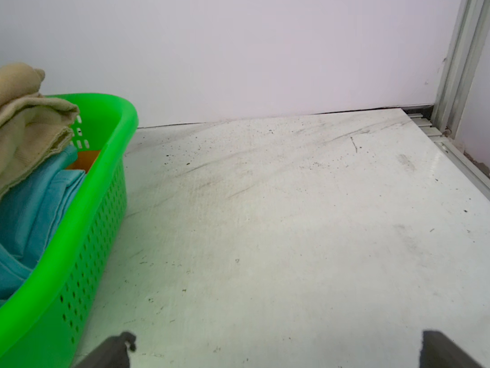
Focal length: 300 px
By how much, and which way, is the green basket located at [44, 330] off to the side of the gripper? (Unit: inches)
4.9 inches left or so.
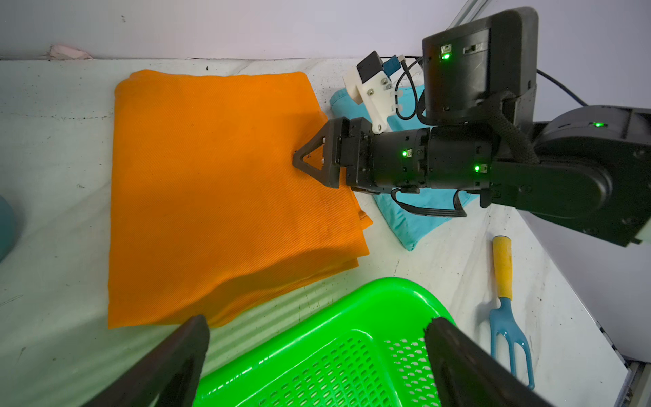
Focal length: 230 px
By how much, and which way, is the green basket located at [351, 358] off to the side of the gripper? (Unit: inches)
1.3 inches right or so.
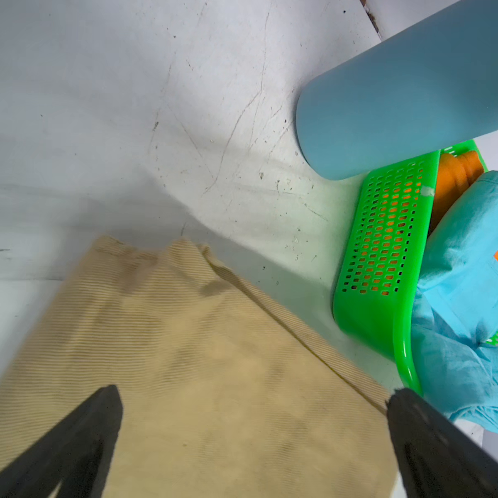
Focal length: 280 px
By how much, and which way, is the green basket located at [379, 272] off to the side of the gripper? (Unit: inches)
4.4 inches right or so.
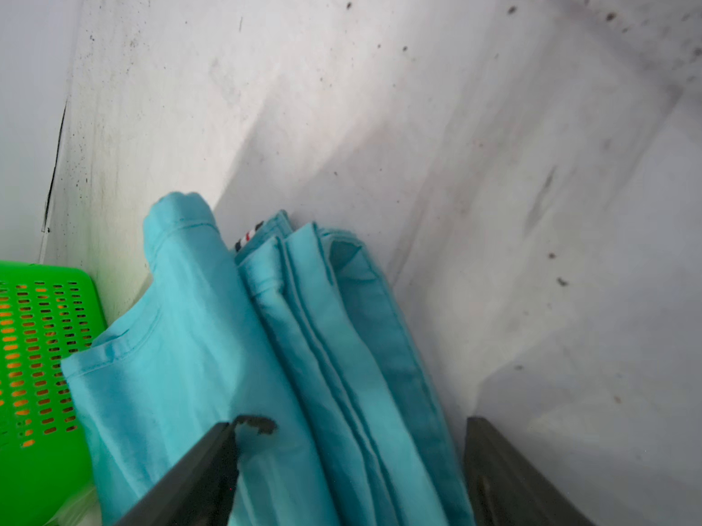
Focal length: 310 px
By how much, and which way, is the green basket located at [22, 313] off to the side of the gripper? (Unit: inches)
10.8 inches left or so.
